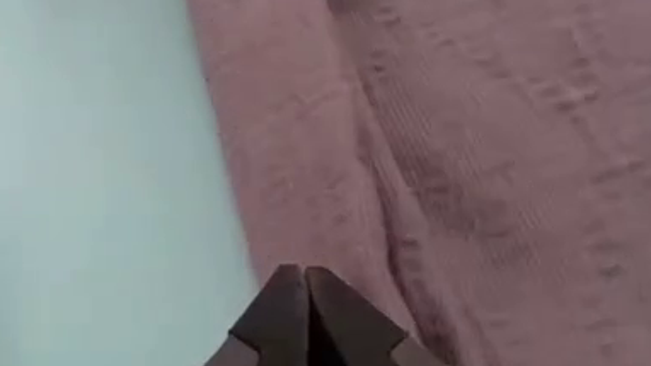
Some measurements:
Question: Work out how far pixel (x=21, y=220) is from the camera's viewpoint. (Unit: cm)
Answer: About 22.3 centimetres

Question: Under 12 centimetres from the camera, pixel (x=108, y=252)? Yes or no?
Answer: No

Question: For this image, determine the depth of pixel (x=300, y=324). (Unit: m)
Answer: About 0.078 metres

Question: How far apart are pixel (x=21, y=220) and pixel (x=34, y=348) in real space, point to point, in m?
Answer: About 0.060 metres

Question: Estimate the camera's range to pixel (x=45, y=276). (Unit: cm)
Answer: About 20.8 centimetres

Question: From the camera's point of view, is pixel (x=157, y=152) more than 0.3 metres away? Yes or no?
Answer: No

